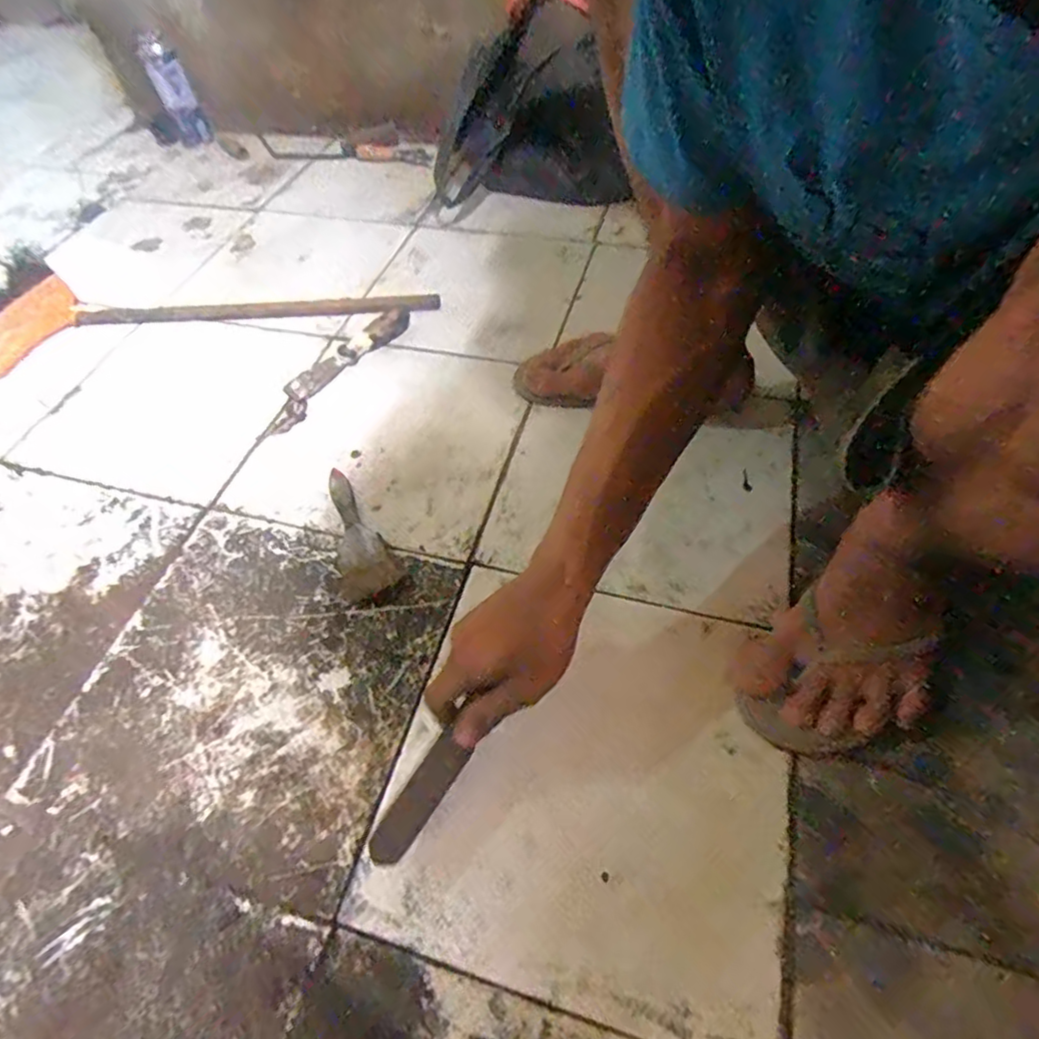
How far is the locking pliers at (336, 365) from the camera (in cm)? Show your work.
Opposite edges: (265, 433), (407, 310)
Real size across the line of sight: about 24.0 cm
Apparent size = sqrt((407 - 265)^2 + (433 - 310)^2) = 188 px
Focal length: about 580 px
Distance from the camera = focal length * real size / apparent size = 580 * 24.0 / 188 = 74.0 cm
